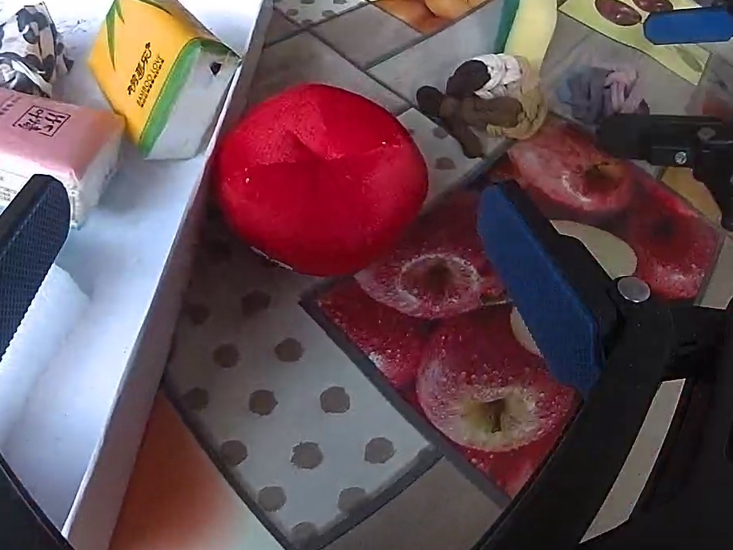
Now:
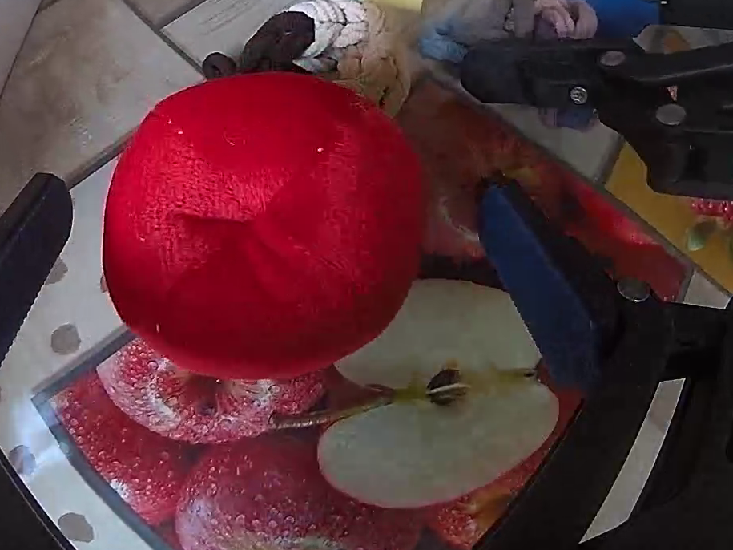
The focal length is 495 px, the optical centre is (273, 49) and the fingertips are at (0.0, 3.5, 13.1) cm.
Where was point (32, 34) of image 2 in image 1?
[263, 62]
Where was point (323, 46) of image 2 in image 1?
[495, 83]
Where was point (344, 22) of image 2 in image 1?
[507, 68]
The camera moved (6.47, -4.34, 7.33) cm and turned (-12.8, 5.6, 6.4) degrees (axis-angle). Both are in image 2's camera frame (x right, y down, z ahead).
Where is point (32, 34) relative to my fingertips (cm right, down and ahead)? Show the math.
In image 1: (263, 62)
Lens distortion: too large to triangulate
Depth ≈ 18.5 cm
Right of the camera ≈ -9.8 cm
Down from the camera ≈ -0.6 cm
Offset = (right, down, depth) − fingertips = (-9.8, -0.6, 18.5) − (0.0, 3.5, 13.1) = (-9.8, -4.1, 5.4) cm
Would the fingertips close on that exact spot? no
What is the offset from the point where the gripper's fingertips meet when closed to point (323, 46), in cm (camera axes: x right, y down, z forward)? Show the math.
In image 1: (495, 83)
Lens distortion: too large to triangulate
Depth ≈ 15.2 cm
Right of the camera = (x − centre x) × depth ÷ focal length = (323 − 273) × 15.2 ÷ 495 = 1.5 cm
Down from the camera = (y − centre y) × depth ÷ focal length = (46 − 49) × 15.2 ÷ 495 = -0.1 cm
Offset = (right, down, depth) − fingertips = (1.5, -0.1, 15.2) − (0.0, 3.5, 13.1) = (1.5, -3.6, 2.1) cm
Would the fingertips close on that exact spot? no
